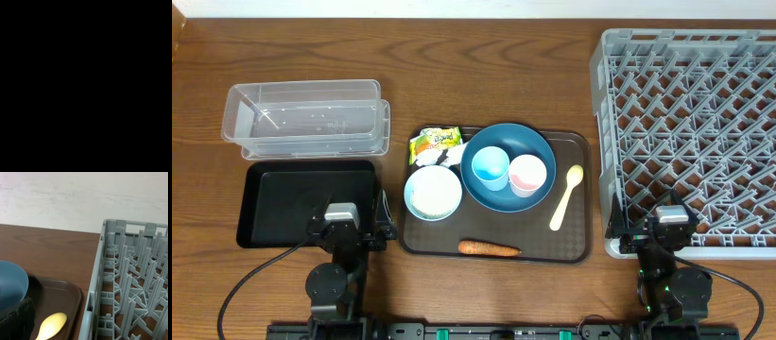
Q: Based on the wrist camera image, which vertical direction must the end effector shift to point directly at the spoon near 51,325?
down
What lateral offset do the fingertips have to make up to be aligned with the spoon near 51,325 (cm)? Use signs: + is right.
-9.1
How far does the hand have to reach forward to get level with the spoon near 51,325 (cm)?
10.8
